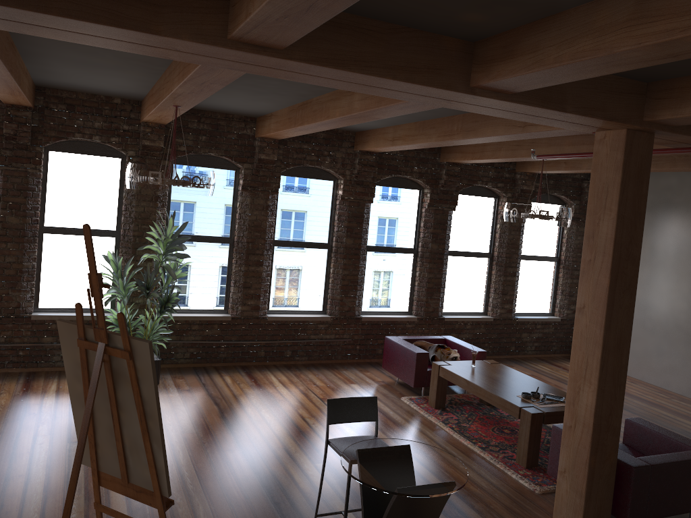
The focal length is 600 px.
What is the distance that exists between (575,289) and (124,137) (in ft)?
25.8

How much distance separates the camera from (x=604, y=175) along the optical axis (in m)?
4.46

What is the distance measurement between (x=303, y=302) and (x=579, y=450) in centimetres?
489

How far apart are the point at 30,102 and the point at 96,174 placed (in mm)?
1266

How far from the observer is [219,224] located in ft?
26.8

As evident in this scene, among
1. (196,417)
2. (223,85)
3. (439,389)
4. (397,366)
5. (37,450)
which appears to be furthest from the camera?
(397,366)

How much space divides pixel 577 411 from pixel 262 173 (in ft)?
16.5

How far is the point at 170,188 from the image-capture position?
5.27m

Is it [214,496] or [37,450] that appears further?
[37,450]

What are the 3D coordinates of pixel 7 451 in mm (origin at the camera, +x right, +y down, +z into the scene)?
(-2875, 1872, 5079)

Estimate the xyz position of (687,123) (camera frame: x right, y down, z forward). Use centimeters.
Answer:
(236, -74, 413)

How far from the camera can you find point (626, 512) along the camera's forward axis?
4.49 metres

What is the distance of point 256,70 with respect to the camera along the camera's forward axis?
3466 mm

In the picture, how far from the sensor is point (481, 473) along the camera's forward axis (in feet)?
18.1

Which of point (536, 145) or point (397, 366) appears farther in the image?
point (397, 366)

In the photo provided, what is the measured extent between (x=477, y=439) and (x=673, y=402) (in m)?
3.84

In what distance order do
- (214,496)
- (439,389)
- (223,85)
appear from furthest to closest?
(439,389)
(214,496)
(223,85)

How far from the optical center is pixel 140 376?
3167 mm

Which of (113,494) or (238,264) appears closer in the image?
(113,494)

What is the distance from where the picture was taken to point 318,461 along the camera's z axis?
17.9 ft

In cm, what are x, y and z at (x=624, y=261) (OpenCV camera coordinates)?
(205, 22, 440)

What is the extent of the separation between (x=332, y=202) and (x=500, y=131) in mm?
3624

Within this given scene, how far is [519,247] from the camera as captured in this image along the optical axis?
10.0 metres
